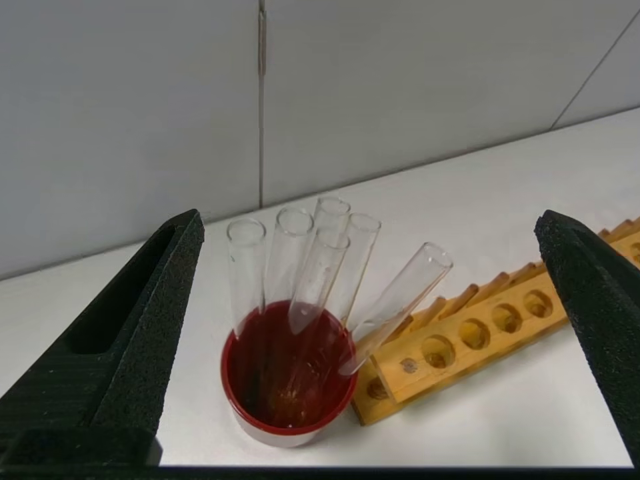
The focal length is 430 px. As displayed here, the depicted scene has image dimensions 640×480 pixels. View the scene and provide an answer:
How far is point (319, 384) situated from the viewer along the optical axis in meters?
0.291

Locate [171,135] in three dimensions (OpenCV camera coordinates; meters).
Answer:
(-0.106, -0.075, 0.311)

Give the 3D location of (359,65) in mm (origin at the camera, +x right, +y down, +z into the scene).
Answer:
(30, -133, 326)

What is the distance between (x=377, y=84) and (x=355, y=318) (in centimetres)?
19.8

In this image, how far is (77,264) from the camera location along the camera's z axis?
1.234 feet

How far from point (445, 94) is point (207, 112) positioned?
222mm

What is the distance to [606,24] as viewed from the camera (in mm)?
408

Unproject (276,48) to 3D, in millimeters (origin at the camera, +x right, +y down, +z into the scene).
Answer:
(-29, -127, 285)

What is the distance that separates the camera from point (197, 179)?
1.178ft

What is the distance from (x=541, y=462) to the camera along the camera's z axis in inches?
12.88

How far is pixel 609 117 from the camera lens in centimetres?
57.5

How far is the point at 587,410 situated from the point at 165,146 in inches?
15.77

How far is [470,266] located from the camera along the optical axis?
0.417 m

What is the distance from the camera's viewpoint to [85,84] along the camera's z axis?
25.5cm

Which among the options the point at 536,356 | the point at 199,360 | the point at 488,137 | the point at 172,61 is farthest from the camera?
the point at 488,137

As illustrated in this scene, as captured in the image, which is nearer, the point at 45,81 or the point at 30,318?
the point at 45,81

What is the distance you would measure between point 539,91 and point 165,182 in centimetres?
39.9

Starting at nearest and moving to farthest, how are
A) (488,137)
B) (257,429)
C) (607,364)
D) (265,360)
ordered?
(607,364) < (257,429) < (265,360) < (488,137)

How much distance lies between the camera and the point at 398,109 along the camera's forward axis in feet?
1.273

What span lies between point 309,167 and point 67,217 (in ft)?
0.670

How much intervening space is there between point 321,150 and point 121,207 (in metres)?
0.175

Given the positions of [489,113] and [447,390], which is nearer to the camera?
[447,390]

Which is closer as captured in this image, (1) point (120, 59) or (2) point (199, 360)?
(1) point (120, 59)
